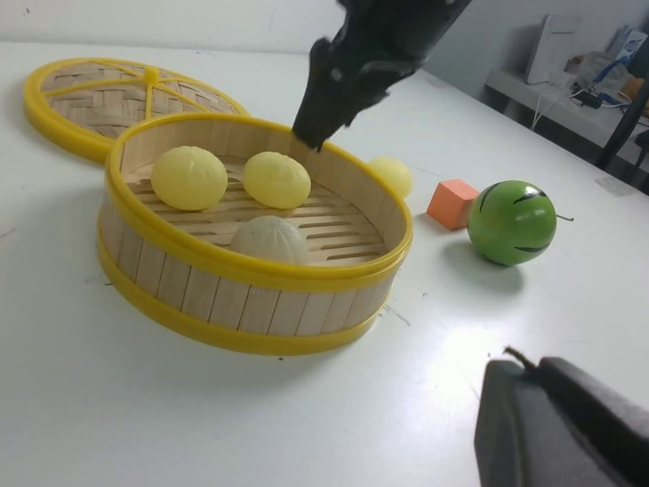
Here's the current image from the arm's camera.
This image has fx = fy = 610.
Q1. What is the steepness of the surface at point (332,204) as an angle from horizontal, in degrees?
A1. ~3 degrees.

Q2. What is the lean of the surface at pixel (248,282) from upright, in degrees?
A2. ~1 degree.

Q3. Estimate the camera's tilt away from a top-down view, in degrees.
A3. ~59 degrees.

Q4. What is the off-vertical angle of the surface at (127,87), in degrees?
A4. ~81 degrees.

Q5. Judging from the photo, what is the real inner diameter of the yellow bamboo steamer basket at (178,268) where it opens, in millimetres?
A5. ~209 millimeters.

